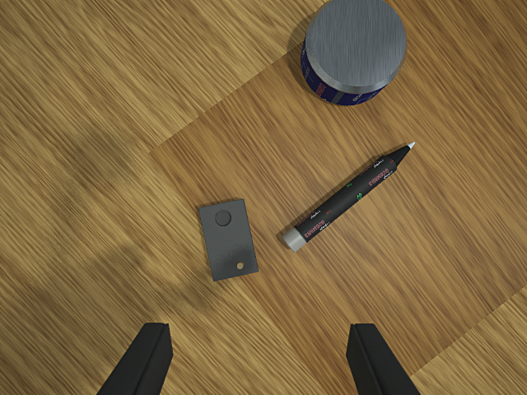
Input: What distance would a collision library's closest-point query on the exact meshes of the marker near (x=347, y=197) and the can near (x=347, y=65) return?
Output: 5.1 centimetres
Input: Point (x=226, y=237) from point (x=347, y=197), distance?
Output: 11.0 centimetres
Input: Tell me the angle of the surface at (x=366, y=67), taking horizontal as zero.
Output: 0 degrees
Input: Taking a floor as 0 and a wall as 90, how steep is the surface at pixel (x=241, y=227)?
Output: 0 degrees
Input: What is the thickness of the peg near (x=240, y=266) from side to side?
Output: 0.5 centimetres
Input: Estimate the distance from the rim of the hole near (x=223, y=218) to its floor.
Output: 0.5 centimetres
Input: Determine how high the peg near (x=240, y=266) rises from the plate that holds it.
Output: 0.7 centimetres
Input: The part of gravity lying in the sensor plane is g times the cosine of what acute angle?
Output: 88 degrees
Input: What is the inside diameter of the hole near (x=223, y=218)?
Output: 1.4 centimetres
